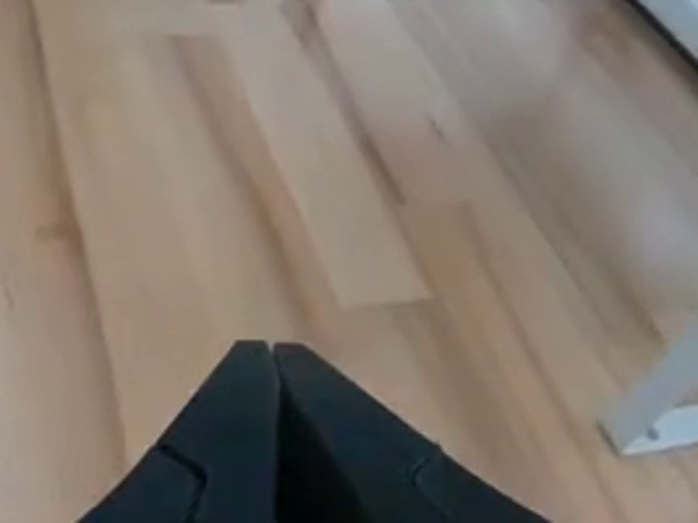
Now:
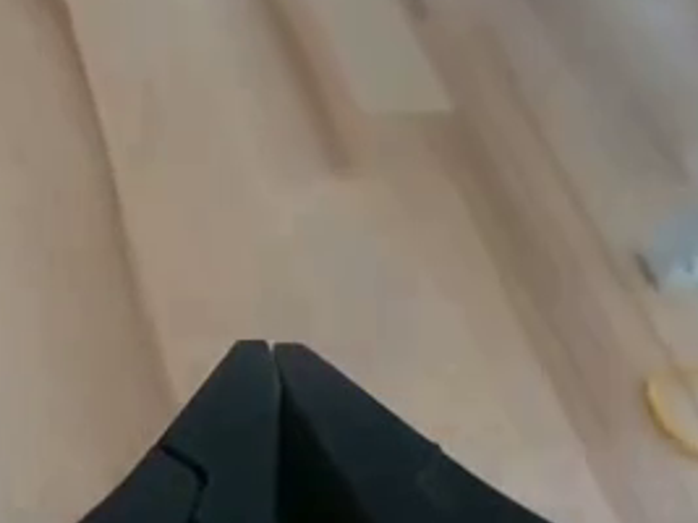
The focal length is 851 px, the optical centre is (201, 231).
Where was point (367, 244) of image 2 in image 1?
hidden
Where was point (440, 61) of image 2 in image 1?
[415, 249]
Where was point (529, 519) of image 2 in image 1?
on the gripper
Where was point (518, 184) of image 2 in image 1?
[484, 362]
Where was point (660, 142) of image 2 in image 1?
[631, 308]
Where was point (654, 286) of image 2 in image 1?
[615, 453]
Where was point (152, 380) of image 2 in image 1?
out of view
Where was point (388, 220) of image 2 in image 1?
hidden
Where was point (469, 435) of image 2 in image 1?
out of view
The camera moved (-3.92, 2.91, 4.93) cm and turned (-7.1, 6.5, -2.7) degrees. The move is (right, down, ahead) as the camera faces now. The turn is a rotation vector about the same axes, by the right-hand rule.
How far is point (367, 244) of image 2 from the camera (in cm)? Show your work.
Same point in image 1: hidden, so can't triangulate
Depth ≈ 25.0 cm
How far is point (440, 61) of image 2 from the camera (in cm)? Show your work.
Same point in image 1: (415, 249)
Lens distortion: small
Corrected for the turn = (415, 249) rotated by (7.1, -6.5, 2.7) degrees = (317, 152)
Shift in x = 317 − 440 = -123 px
Pixels from centre = 317 − 201 = 116 px
Depth = (focal length × move right − pixels from centre × move ahead) ÷ shift = (851 × (-3.92) − 116 × 4.93) ÷ (-123) = (-3335.92 − 571.88) ÷ (-123) = -3907.8 ÷ (-123) = 31.8 cm
